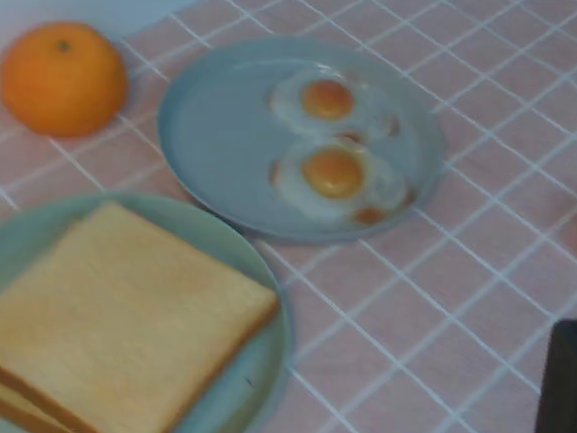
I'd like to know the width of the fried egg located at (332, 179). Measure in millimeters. ~86 millimeters
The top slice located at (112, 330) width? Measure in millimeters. ~113 millimeters
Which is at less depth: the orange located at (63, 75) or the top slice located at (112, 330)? The top slice
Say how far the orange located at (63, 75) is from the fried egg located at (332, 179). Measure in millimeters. ~196 millimeters
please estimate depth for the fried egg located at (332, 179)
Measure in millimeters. ~632 millimeters
